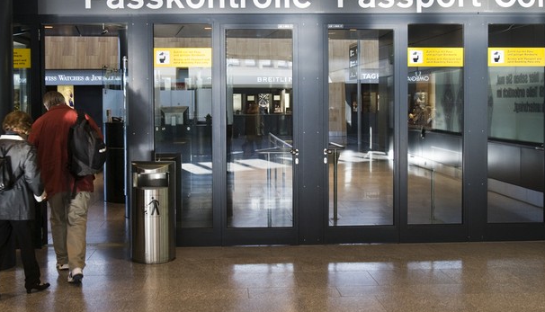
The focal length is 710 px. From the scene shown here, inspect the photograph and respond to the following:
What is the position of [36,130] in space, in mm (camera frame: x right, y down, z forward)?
(-2344, -251, 6960)

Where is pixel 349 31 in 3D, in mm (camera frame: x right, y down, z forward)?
(929, -1515, 8705)

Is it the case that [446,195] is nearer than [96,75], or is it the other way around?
[446,195]

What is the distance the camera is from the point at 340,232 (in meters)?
8.72

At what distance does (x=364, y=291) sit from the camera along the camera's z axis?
645 centimetres

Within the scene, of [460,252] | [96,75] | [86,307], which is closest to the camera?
[86,307]

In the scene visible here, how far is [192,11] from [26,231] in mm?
3548

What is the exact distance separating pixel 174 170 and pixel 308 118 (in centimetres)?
177

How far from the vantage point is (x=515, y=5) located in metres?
8.87

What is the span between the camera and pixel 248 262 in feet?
25.3

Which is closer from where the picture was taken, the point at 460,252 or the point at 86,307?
the point at 86,307

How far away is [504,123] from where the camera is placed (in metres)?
9.60

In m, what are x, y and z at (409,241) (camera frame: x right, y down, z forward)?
(1.67, 1.04, 8.82)

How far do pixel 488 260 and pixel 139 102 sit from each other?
4.34 m

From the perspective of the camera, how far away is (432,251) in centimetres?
835

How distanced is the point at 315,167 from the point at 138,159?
6.99ft

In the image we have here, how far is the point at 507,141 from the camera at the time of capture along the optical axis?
974 centimetres

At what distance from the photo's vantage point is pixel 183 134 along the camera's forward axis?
8.57 m

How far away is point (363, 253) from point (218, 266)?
1781mm

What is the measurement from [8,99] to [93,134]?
1242 millimetres

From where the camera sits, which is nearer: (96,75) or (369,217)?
(369,217)

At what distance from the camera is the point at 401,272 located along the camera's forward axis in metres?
7.22

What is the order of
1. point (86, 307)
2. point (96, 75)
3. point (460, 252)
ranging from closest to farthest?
1. point (86, 307)
2. point (460, 252)
3. point (96, 75)
